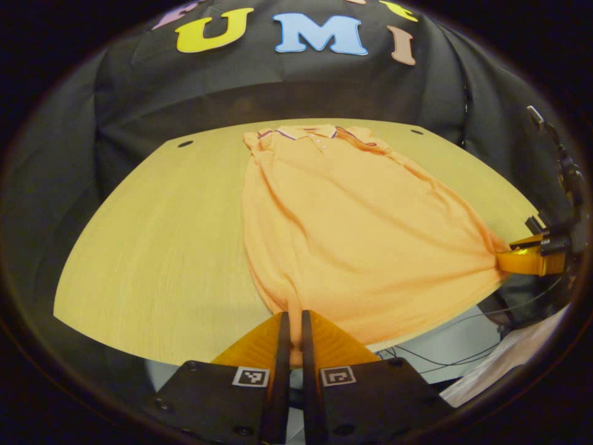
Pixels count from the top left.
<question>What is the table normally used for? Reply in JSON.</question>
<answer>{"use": "holding things on a flat surface"}</answer>
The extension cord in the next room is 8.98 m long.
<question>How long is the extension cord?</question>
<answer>8.98 m</answer>
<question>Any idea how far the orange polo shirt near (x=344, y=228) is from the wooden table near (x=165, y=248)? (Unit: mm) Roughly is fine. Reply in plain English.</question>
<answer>Straight-line distance, the orange polo shirt near (x=344, y=228) to the wooden table near (x=165, y=248): 228 millimetres.</answer>
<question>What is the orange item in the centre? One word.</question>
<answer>Shirt</answer>
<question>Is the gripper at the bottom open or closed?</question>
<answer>Closed, or nearly so</answer>
